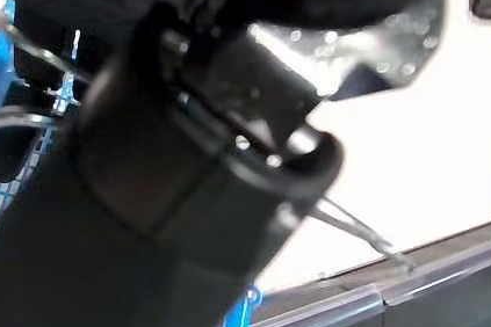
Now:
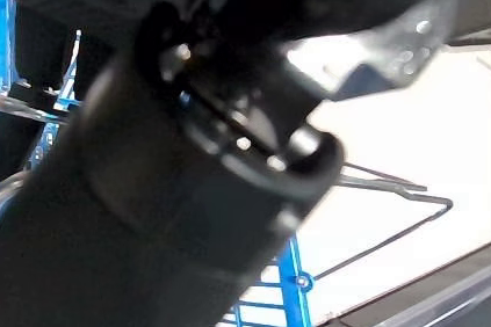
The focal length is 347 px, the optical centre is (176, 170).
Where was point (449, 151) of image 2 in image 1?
[463, 127]
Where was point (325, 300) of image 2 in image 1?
[320, 260]
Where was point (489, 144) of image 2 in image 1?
out of view
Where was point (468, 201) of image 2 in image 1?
[475, 179]
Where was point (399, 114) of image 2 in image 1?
[418, 84]
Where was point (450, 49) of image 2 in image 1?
[479, 21]
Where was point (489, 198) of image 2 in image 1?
out of view
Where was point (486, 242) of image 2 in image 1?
[488, 222]
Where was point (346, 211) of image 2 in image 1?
[351, 177]
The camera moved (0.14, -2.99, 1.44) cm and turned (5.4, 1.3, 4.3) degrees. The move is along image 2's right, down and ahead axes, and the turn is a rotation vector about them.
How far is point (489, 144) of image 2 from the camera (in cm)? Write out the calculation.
In image 1: out of view, so can't triangulate
Estimated depth ~ 94.4 cm
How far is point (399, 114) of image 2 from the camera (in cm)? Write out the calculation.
In image 1: (418, 84)
Lens distortion: small
Without the rotation = (418, 84) rotated by (-5.4, -1.3, -4.3) degrees = (396, 102)
Disparity in y = 102 - 114 = -12 px
Pixels from centre = 102 - 170 = -68 px
Depth = (focal length * move down - pixels from centre * move ahead) / disparity = (347 * (-2.99) - (-68) * 1.44) / (-12) = (-1037.53 - (-97.92)) / (-12) = -939.61 / (-12) = 78.3 cm
